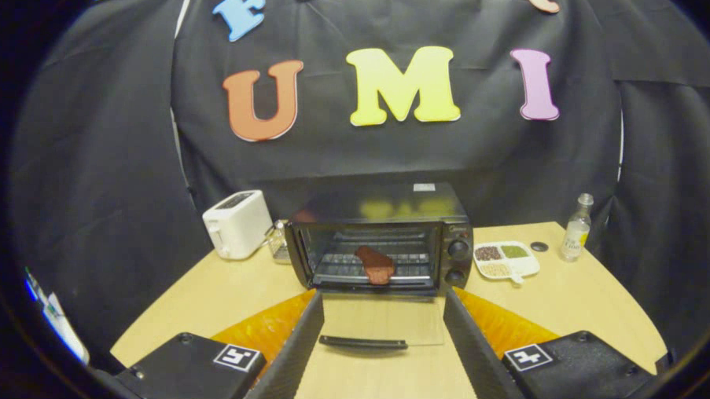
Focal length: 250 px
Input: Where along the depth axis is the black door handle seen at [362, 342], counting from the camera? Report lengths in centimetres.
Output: 34.0 cm
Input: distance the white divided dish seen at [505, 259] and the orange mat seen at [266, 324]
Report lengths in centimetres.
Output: 58.6 cm
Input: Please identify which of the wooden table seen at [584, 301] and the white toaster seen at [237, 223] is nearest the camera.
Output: the wooden table
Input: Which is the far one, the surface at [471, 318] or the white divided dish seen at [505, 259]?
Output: the white divided dish seen at [505, 259]
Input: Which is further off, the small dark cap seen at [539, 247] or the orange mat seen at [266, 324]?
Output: the small dark cap
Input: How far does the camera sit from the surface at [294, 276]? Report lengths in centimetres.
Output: 59.6 cm
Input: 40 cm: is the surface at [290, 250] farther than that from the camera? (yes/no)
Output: yes
